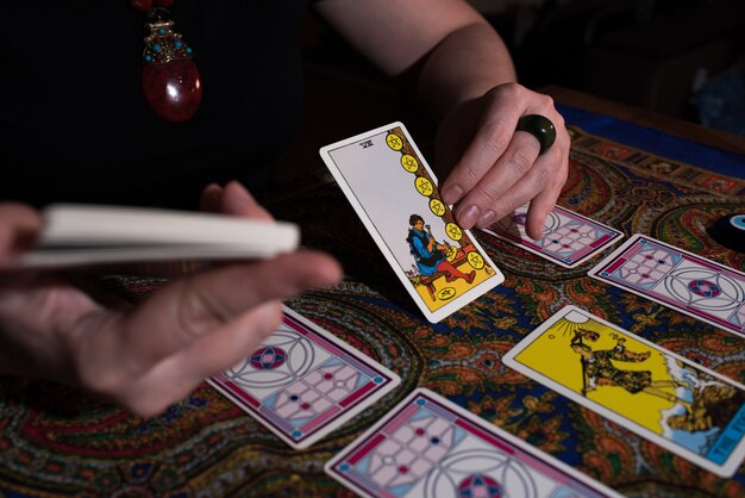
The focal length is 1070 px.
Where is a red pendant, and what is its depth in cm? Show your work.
Location: (170, 73)
Opposite edges: (160, 10), (180, 122)
Size in pixels = sqrt((180 - 160)^2 + (122 - 10)^2) = 114 px
Physical size: about 7.2 cm
Depth = focal length * physical size / size in pixels = 1070 * 7.2 / 114 = 67.6 cm
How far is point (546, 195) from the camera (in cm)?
68.6
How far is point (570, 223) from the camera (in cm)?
71.2
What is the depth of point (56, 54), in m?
0.650
